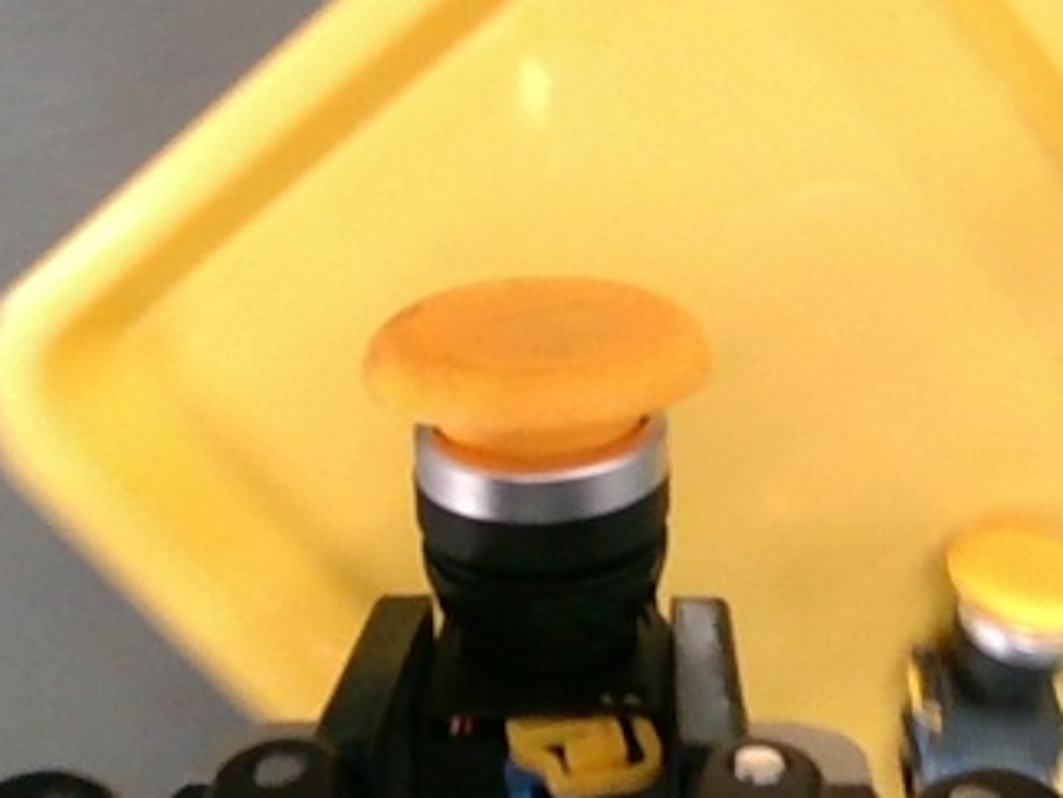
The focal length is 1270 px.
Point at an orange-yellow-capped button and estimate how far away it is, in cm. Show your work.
Location: (536, 369)
Opposite edges: (365, 371), (707, 371)
Apparent span = 707 - 365 = 342 px
Real span: about 3.7 cm
Distance = focal length * real span / apparent span = 1270 * 3.7 / 342 = 13.7 cm
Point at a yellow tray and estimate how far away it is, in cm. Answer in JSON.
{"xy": [739, 47], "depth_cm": 30.5}
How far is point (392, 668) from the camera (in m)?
0.141
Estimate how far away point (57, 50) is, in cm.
31.5
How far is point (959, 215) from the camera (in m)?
0.314
